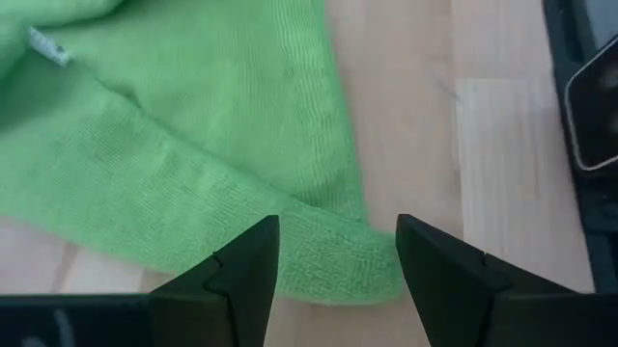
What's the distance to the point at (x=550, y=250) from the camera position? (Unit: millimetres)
121 millimetres, roughly.

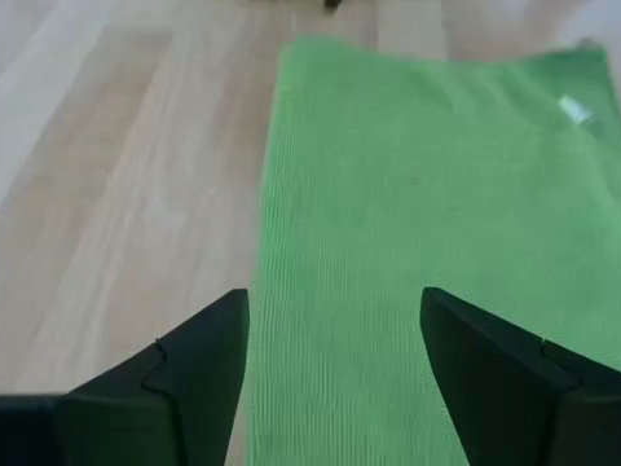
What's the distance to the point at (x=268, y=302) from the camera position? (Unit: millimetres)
182 millimetres, roughly.

